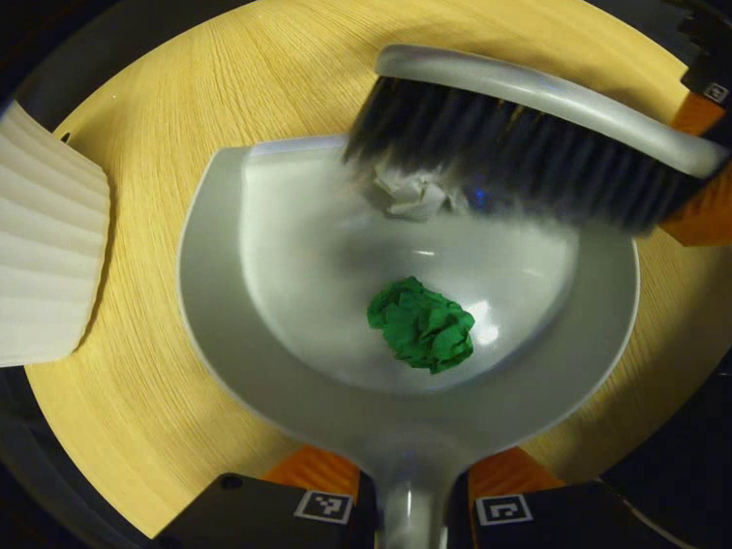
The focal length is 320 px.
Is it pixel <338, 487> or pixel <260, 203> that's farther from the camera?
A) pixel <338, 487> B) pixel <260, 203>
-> B
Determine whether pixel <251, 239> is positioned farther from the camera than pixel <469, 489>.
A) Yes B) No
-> A
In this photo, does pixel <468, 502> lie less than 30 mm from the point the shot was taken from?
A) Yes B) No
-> B
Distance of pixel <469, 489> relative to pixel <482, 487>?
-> 5 mm
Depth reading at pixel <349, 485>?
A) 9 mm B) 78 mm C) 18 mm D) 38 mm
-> B
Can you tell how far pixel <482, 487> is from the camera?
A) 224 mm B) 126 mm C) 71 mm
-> C
